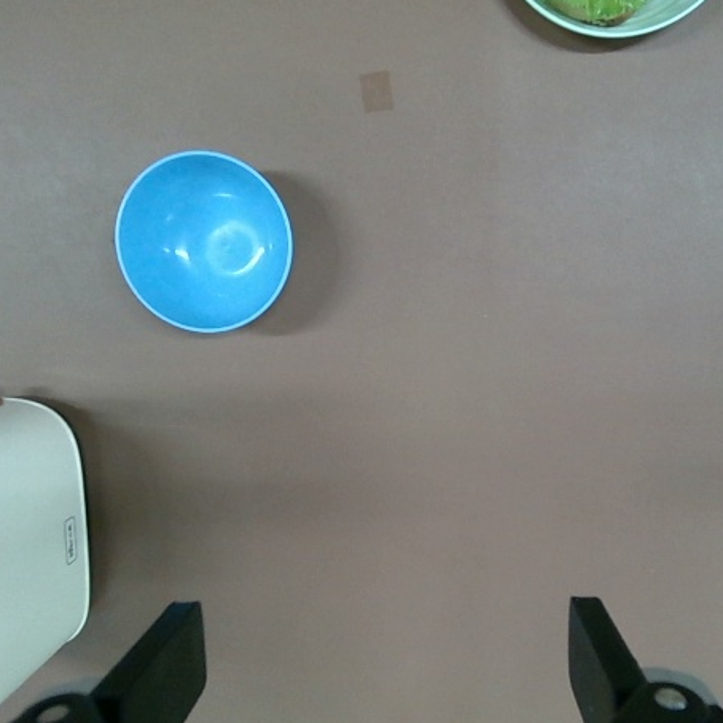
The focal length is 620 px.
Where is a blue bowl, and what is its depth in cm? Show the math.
Position in the image: (203, 223)
Edges: (203, 152), (203, 332)
Size in the image = 332 − 152 = 180 px
Actual size ≈ 13.6 cm
Depth = focal length × actual size / size in the image = 620 × 13.6 / 180 = 46.8 cm
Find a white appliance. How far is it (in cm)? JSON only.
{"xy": [0, 523], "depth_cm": 44.8}
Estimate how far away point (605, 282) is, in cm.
52.0
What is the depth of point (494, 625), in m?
0.575
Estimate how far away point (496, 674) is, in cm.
58.3
